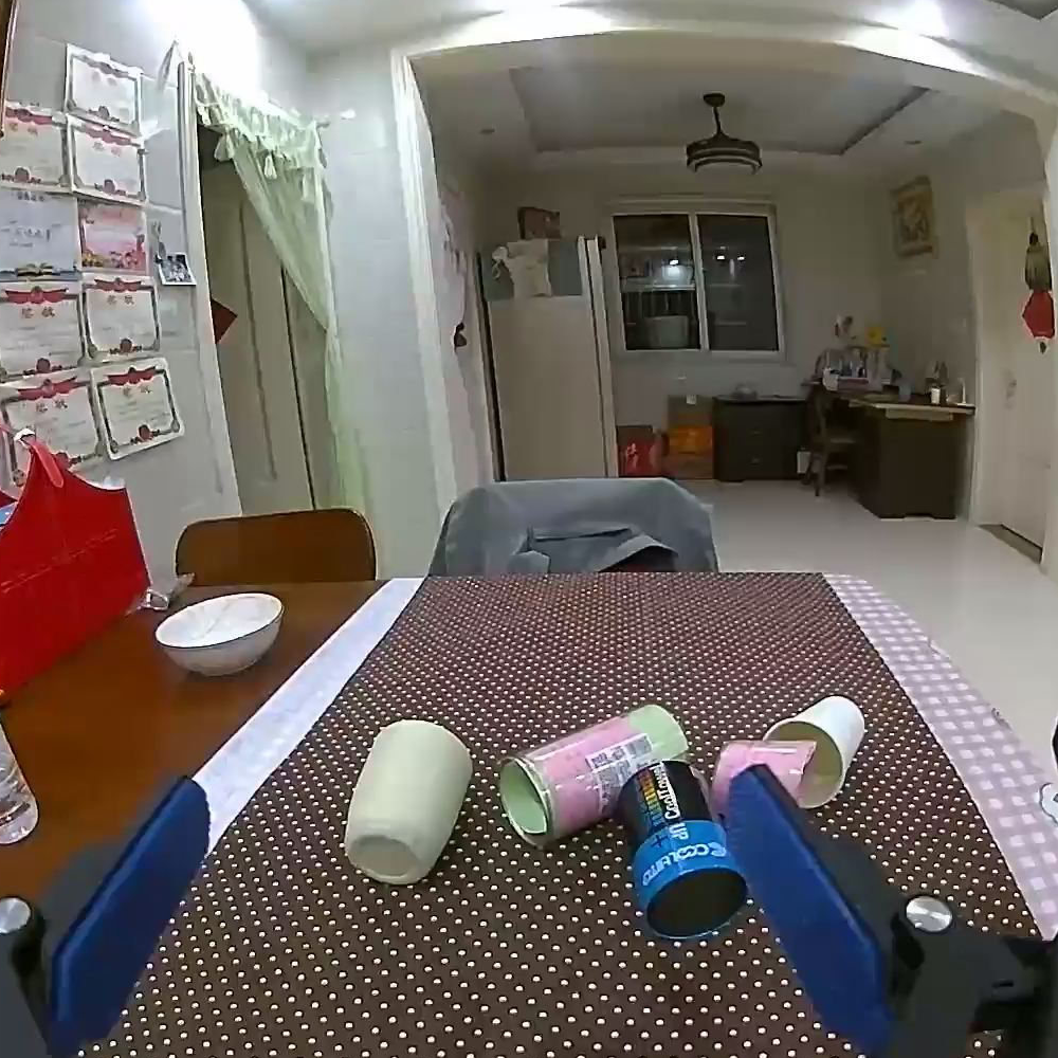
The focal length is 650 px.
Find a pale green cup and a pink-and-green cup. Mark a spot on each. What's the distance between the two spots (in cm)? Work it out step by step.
Pale green cup: pixel (408, 800), depth ≈ 41.2 cm
Pink-and-green cup: pixel (591, 771), depth ≈ 42.6 cm
Offset in the image plane ≈ 12.4 cm
Depth offset = 42.6 − 41.2 = 1.4 cm
Straight-line distance = √(offset in the image plane² + depth offset²) = √(12.4² + 1.4²) = 12.5 cm
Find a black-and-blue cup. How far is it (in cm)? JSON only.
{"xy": [681, 867], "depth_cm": 32.7}
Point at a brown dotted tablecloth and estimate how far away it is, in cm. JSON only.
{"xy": [459, 1031], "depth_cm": 29.7}
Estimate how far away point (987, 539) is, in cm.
299.0
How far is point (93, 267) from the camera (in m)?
1.115
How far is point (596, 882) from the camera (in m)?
0.398
